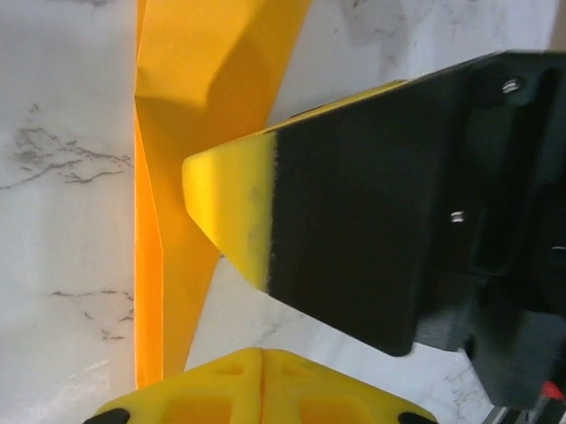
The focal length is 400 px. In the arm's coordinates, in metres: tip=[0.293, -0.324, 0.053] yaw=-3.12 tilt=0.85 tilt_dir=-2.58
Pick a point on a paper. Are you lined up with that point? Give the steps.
Paper: at (211, 62)
Spot straight below the gripper: (175, 330)
Offset right in the picture: about 0.013 m
Offset up in the picture: about 0.082 m
Picture right, in the arm's axes = (cos(yaw), sin(yaw)) = (cos(-3.12), sin(-3.12)) = (-1.000, -0.022)
Picture up, in the arm's axes = (-sin(yaw), cos(yaw)) = (0.022, -1.000)
Move = offset right * picture right + offset up * picture up = 0.013 * (-1.000, -0.022) + 0.082 * (0.022, -1.000) = (-0.011, -0.082) m
New position = tip + move = (0.293, -0.324) + (-0.011, -0.082) = (0.282, -0.406) m
Distance to move = sqrt((-0.011)^2 + (-0.082)^2) = 0.083 m
Lined up (within 0.02 m)? 0.083 >= 0.02, so no
